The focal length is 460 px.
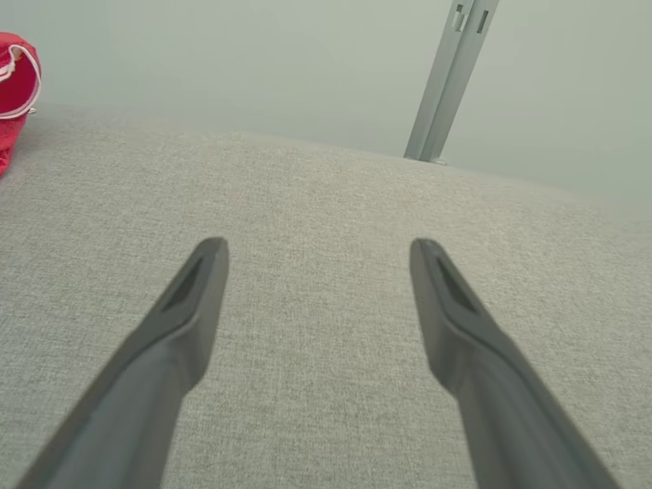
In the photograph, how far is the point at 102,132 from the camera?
1.179 ft

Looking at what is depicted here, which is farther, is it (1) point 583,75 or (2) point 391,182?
(1) point 583,75

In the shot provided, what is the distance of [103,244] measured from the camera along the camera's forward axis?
25.2cm

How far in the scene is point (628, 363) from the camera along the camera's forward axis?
267 millimetres

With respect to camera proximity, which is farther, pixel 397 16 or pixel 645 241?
pixel 397 16

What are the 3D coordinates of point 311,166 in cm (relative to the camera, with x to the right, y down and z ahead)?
(-1.3, -6.7, 38.7)

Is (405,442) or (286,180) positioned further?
(286,180)

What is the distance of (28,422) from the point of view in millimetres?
171

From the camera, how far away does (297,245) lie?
11.36 inches

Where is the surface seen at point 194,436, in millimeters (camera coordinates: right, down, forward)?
(-53, 78, 182)

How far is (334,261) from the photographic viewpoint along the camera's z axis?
0.284m

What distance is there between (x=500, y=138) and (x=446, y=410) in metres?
0.628

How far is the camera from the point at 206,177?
335mm

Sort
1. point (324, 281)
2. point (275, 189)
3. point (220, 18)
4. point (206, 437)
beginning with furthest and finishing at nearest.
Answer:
point (220, 18) > point (275, 189) > point (324, 281) > point (206, 437)

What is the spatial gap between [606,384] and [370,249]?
15.1 cm

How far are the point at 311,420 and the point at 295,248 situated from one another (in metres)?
0.115

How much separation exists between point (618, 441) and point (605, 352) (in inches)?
2.33

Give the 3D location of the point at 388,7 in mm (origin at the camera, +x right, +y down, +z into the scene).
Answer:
(88, -333, 626)

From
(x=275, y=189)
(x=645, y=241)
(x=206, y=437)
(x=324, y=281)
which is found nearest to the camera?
(x=206, y=437)

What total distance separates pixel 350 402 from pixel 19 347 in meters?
0.149

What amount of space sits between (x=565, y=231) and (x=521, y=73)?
0.399 metres

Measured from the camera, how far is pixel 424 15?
2.080ft

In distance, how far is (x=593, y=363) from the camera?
0.262 metres
